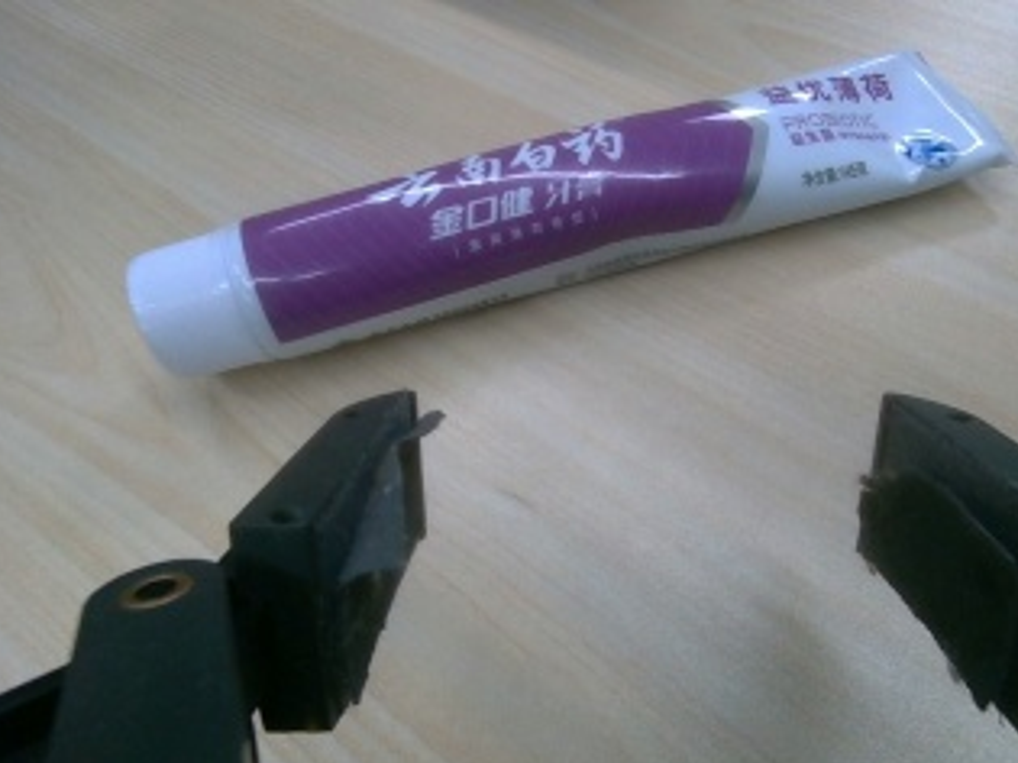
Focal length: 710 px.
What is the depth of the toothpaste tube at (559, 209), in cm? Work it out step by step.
Actual size ≈ 19.0 cm
Opposite edges: (135, 321), (967, 102)
Size in the image = √((967 − 135)² + (321 − 102)²) = 860 px
Depth = focal length × actual size / size in the image = 710 × 19.0 / 860 = 15.7 cm
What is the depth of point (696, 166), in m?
0.15
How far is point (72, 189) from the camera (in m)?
0.20
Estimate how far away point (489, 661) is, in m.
0.12
